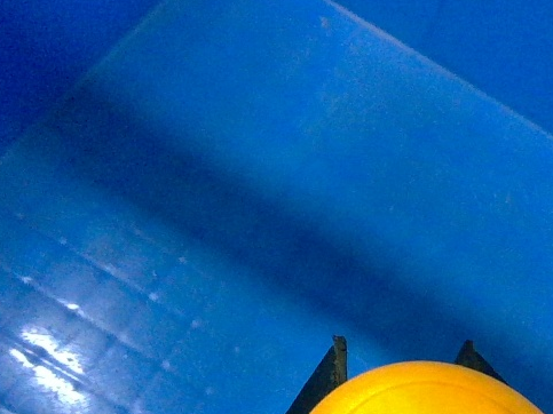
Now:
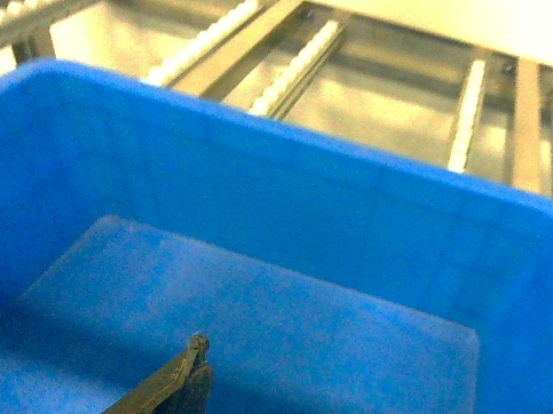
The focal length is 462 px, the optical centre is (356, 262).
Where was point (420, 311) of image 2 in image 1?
out of view
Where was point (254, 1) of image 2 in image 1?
out of view
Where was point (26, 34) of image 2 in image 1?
out of view
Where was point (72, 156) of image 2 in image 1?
out of view
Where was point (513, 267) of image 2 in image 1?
out of view
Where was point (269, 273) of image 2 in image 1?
[498, 118]
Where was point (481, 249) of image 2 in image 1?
out of view
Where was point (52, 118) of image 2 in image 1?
out of view
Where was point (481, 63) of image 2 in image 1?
out of view
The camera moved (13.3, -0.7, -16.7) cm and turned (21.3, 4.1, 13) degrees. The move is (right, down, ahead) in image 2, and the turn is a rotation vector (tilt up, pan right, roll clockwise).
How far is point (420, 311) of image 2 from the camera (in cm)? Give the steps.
Same point in image 1: out of view, so can't triangulate
Estimated depth ≈ 43.2 cm
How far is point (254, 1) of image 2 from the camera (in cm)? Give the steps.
Same point in image 1: out of view, so can't triangulate
Estimated depth ≈ 86.2 cm
